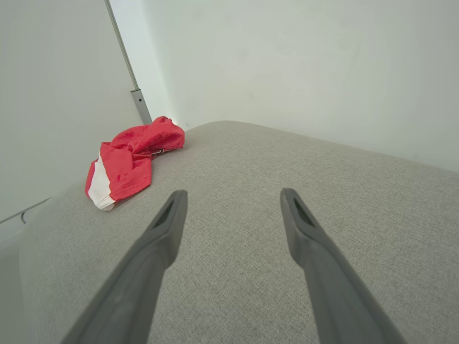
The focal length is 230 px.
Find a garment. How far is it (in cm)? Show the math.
Location: (130, 159)
Edges: (85, 189), (182, 129)
Size in pixels = √((182 − 85)² + (189 − 129)²) = 114 px
Physical size ≈ 20.4 cm
Depth = focal length × physical size ÷ size in pixels = 230 × 20.4 ÷ 114 = 41.2 cm
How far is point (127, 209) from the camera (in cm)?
33.5
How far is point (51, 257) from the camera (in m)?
0.308
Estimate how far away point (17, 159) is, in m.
0.825
